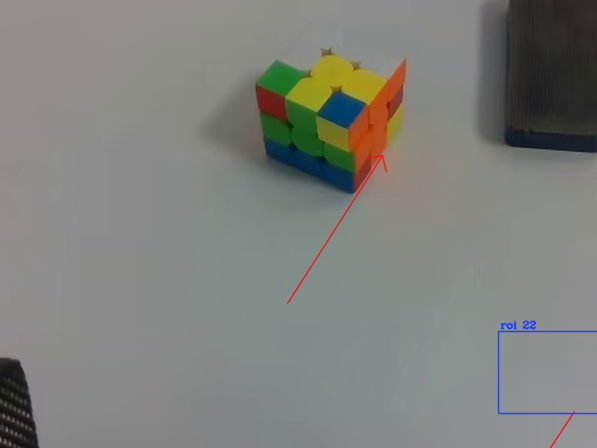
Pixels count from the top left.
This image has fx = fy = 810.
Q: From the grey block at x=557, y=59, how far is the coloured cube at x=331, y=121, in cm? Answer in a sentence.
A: They're about 11.3 cm apart.
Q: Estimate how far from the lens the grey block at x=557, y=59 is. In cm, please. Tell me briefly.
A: Roughly 34.1 cm.
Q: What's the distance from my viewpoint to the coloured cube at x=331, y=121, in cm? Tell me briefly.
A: Roughly 29.5 cm from the viewpoint.
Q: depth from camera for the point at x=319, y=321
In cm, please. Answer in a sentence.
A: It's about 29.3 cm away.
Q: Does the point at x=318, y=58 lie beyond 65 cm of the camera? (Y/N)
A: N
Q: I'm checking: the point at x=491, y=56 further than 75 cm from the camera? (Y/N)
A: N
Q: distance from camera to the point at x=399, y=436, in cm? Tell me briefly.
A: Around 27.6 cm.
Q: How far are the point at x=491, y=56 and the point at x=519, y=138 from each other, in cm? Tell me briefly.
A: Straight line: 5.0 cm.
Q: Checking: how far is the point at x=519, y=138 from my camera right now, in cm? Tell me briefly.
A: 32.8 cm or so.
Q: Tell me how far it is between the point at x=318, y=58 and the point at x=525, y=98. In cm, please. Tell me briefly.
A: ~9.0 cm
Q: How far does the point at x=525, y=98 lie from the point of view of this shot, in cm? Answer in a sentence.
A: Its depth is about 33.2 cm.
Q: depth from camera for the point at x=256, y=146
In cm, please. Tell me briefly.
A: 33.7 cm or so.
